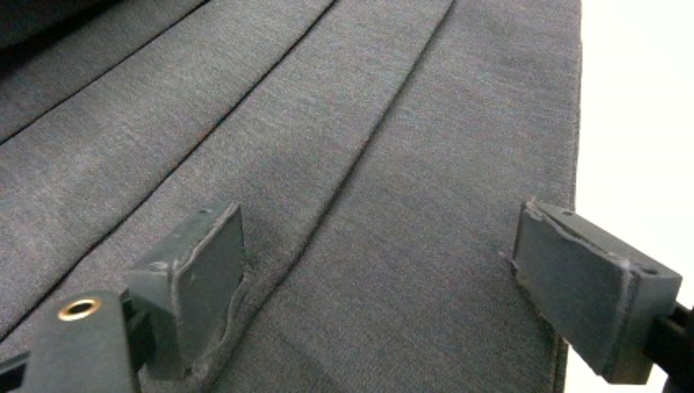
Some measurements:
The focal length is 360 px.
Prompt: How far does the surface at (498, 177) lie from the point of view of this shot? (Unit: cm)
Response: The surface at (498, 177) is at a depth of 10.0 centimetres.

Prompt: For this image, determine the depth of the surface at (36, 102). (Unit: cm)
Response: From where the picture was taken, the surface at (36, 102) is about 13.6 centimetres away.

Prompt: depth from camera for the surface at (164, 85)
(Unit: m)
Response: Looking through the camera, the surface at (164, 85) is about 0.134 metres away.

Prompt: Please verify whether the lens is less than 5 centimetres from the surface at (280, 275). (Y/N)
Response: N

